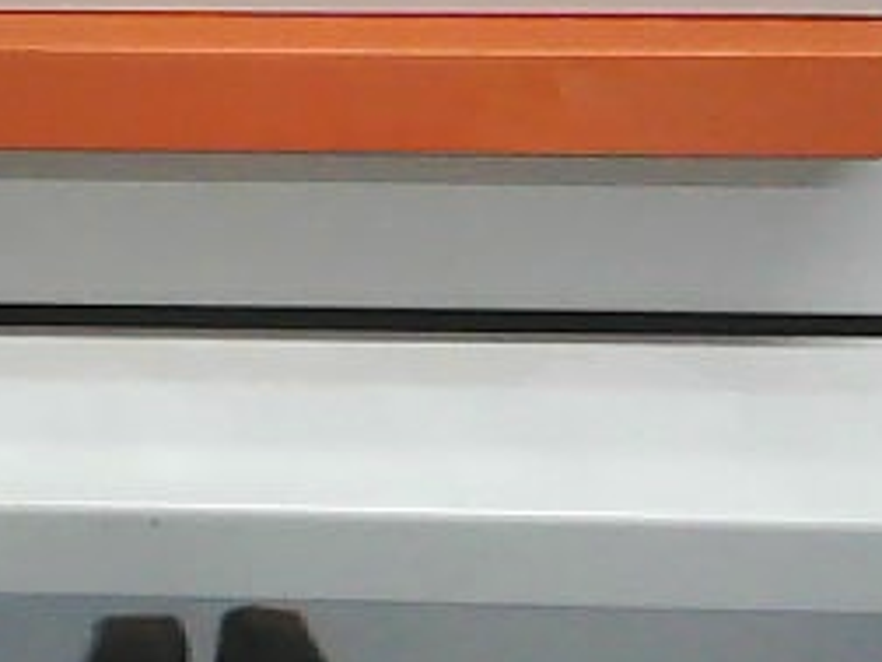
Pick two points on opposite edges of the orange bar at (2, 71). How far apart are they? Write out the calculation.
Actual span: about 2.8 cm
Edges: (2, 148), (3, 12)
Apparent span = sqrt((3 - 2)^2 + (148 - 12)^2) = 136 px
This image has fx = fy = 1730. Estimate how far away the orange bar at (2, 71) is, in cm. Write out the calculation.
Distance = focal length * actual span / apparent span = 1730 * 2.8 / 136 = 35.6 cm
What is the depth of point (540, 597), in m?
0.34
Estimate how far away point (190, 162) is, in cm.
36.3
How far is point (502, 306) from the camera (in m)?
0.39
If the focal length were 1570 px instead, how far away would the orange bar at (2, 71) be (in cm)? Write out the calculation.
Distance = focal length * actual span / apparent span = 1570 * 2.8 / 136 = 32.3 cm
